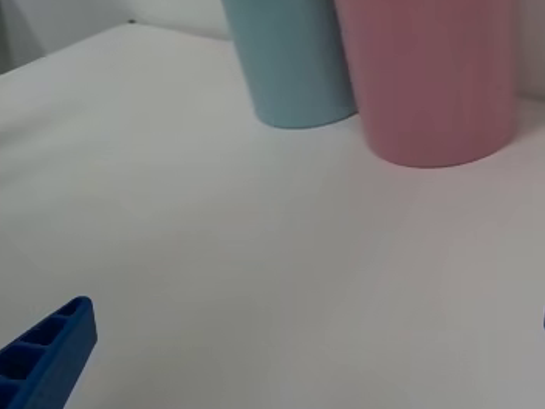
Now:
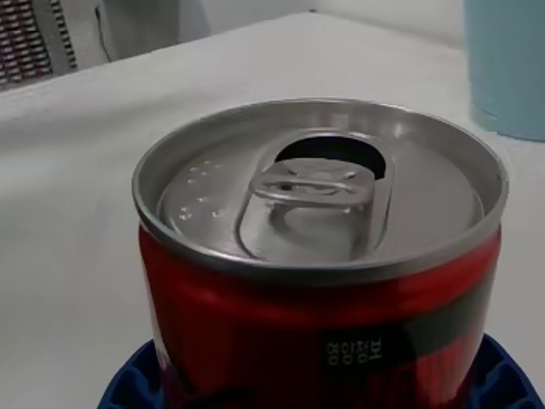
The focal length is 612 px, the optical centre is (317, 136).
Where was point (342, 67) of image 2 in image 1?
[153, 79]
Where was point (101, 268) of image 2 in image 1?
out of view
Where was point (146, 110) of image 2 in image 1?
out of view
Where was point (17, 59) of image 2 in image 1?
out of view
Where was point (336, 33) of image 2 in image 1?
[150, 44]
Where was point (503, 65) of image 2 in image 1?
[262, 73]
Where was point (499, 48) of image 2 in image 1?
[256, 60]
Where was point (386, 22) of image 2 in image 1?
[193, 28]
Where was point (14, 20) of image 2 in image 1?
out of view
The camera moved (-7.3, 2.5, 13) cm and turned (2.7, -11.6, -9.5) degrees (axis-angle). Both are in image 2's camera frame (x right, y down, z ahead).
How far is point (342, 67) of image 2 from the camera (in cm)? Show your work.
Same point in image 1: (153, 79)
Lens distortion: small
Without the rotation = (153, 79) rotated by (-2.7, 11.6, 9.5) degrees = (289, 94)
Parallax in x = 289 - 342 = -53 px
Pixels from centre = 289 - 317 = -28 px
Depth = (focal length × move right - pixels from centre × move ahead) / parallax = (612 × (-7.3) - (-28) × 13) / (-53) = (-4467.6 - (-364)) / (-53) = -4103.6 / (-53) = 77.4 cm
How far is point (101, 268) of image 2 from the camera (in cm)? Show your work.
Same point in image 1: out of view, so can't triangulate
Depth by eye ≈ 42.1 cm
